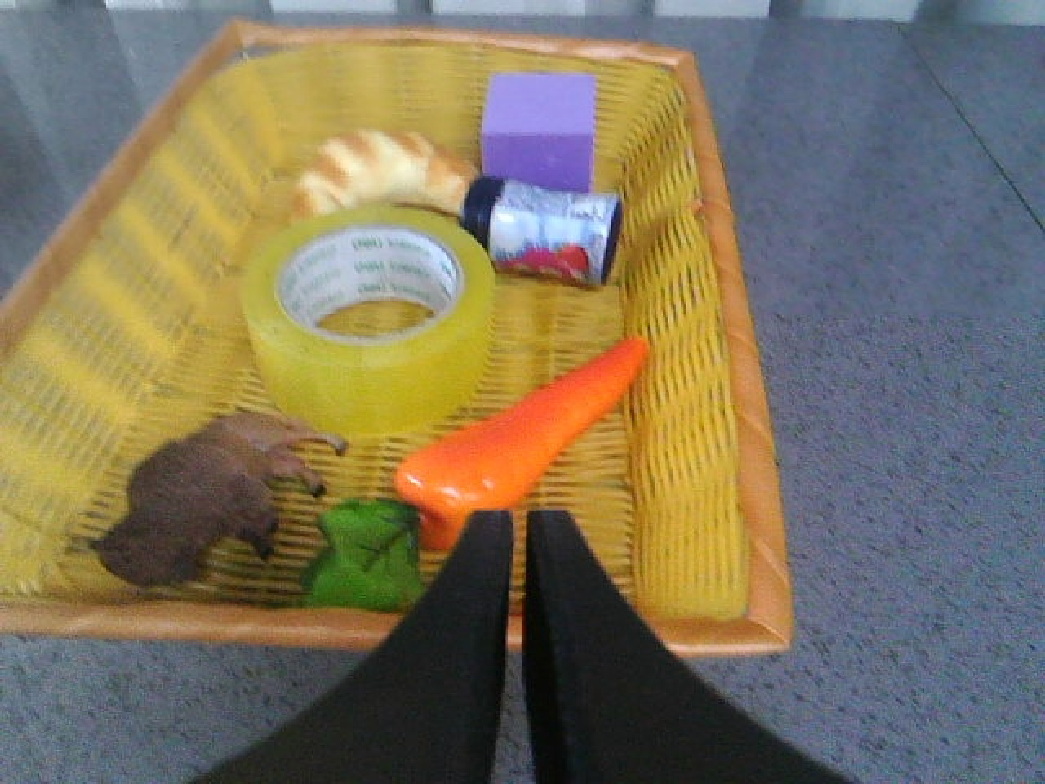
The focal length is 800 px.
The real width of the tape is roughly 4.0 inches.
Between the yellow basket and the carrot, the lens is nearest to the carrot.
In camera coordinates, the tape has a depth of 12.9 inches.
